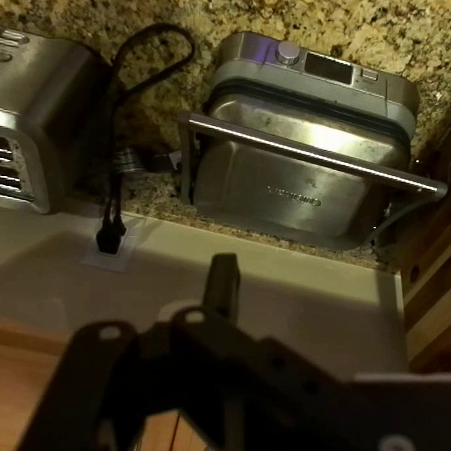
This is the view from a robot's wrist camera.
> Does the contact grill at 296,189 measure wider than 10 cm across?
yes
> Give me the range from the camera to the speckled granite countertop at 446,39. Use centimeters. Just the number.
64
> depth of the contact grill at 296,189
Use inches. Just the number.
26
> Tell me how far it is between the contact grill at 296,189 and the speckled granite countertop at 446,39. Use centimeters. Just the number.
29
